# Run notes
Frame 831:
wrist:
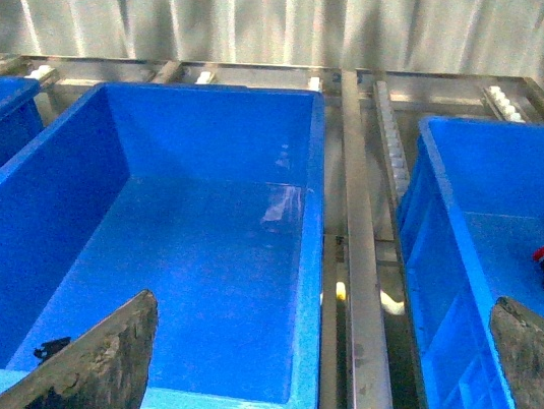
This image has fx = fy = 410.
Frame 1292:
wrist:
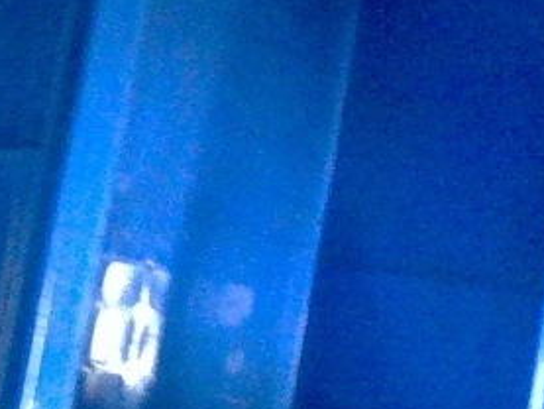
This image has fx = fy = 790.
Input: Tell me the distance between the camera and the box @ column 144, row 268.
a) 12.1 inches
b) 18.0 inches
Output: b
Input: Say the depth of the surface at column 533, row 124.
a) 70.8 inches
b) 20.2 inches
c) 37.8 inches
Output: b
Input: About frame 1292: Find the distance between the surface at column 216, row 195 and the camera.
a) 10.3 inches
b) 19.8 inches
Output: b
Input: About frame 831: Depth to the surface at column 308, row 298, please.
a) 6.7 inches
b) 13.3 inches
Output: b
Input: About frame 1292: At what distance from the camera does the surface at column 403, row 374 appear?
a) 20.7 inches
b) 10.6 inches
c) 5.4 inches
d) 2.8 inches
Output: a
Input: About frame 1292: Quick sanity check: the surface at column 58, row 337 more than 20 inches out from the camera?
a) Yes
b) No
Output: b
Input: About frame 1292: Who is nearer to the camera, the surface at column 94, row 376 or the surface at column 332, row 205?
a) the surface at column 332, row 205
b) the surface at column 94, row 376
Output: b
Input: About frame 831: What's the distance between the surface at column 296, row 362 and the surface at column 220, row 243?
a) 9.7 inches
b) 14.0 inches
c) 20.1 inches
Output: b
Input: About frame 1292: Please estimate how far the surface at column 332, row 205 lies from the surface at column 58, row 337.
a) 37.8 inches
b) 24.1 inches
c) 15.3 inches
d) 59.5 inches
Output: c
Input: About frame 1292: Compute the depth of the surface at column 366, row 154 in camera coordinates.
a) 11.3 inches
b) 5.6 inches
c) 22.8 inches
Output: c
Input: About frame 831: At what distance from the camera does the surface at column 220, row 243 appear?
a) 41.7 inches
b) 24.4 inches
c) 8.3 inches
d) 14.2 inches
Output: b
